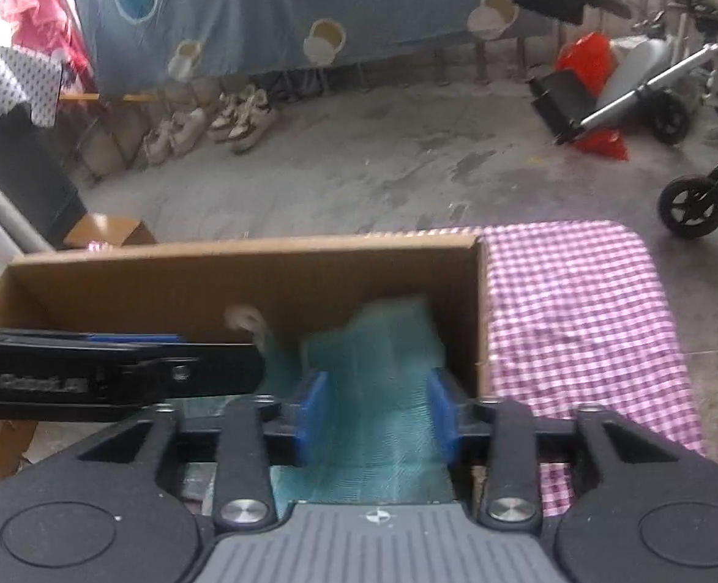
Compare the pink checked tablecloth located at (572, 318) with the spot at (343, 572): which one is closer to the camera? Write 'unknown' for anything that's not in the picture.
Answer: The spot at (343, 572).
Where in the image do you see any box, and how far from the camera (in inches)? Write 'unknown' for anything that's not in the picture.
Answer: (235, 275), 9.2 inches
